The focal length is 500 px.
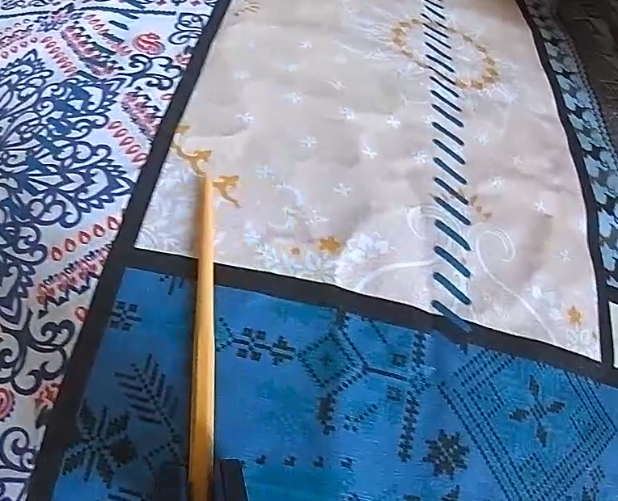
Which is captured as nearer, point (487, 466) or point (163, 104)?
point (487, 466)

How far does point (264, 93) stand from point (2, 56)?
0.126 m

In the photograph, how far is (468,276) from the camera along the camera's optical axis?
162 mm

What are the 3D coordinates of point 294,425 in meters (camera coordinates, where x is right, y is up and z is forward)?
(-0.003, -0.046, 0.128)

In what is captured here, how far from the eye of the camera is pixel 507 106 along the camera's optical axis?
216 mm

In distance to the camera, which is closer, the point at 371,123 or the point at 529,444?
the point at 529,444

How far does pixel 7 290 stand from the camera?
13.4cm

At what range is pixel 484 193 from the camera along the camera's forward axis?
18.3 centimetres

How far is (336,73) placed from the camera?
0.205 metres

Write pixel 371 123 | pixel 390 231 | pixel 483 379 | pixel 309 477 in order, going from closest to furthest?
pixel 309 477 < pixel 483 379 < pixel 390 231 < pixel 371 123

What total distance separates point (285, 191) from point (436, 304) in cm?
6.1

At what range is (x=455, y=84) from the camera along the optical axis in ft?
0.711

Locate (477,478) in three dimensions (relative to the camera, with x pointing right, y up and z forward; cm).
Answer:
(5.2, -6.2, 12.8)

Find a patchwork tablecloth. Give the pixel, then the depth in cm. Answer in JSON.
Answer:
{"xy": [368, 145], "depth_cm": 18.4}

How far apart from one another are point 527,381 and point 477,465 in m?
0.033

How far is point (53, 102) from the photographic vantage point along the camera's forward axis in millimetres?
178

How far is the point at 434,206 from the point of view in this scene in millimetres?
174

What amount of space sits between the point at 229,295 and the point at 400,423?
0.202 ft
